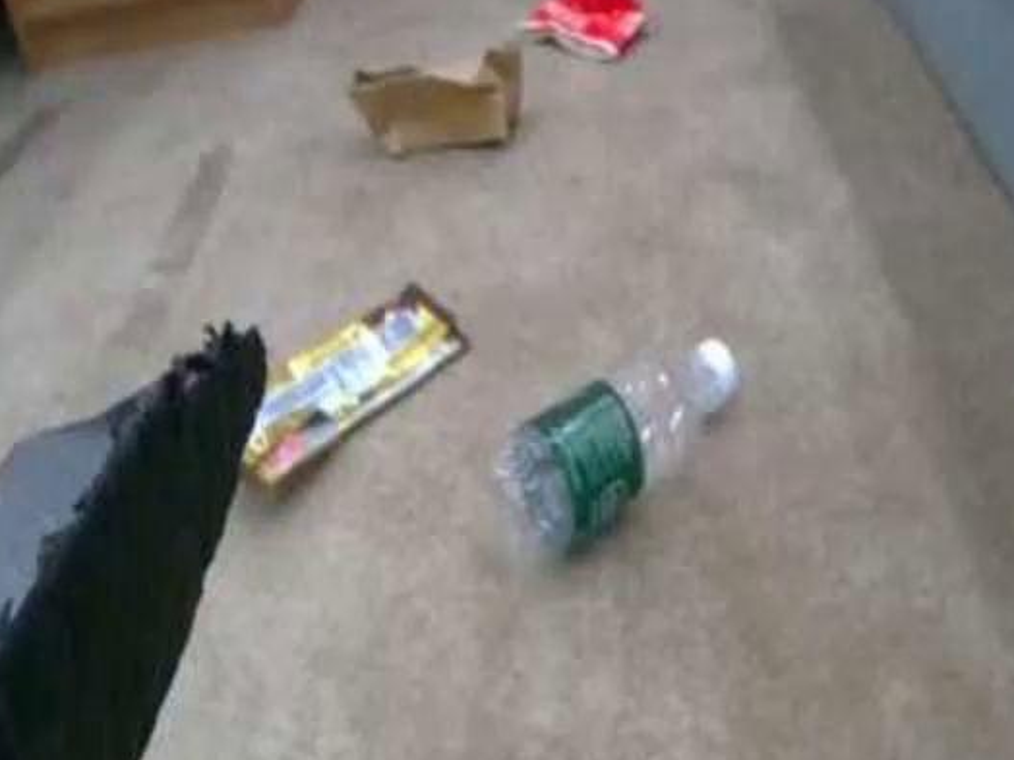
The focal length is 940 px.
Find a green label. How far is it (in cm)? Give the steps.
Position in the image: (587, 430)
Edges: (561, 472), (640, 444)
Size in the image = √((640 − 561)² + (472 − 444)²) = 84 px
Physical size ≈ 5.0 cm
Distance = focal length × physical size ÷ size in the image = 940 × 5.0 ÷ 84 = 56.0 cm
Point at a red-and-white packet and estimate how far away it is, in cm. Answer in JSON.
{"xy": [593, 14], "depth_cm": 115.3}
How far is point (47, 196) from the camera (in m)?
1.071
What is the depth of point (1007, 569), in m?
0.507
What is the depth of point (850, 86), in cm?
95.4
